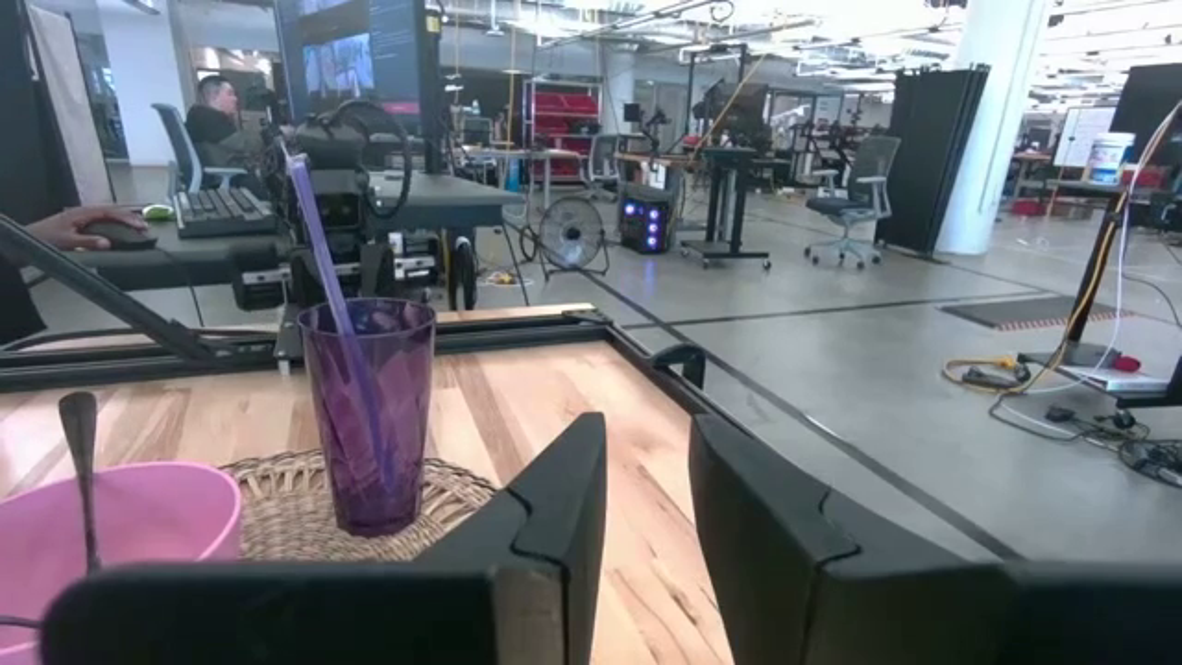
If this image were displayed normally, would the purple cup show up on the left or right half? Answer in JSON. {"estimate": "left"}
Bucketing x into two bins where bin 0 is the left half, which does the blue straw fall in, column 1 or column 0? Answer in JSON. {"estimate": "column 0"}
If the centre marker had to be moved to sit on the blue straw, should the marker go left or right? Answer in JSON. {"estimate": "left"}
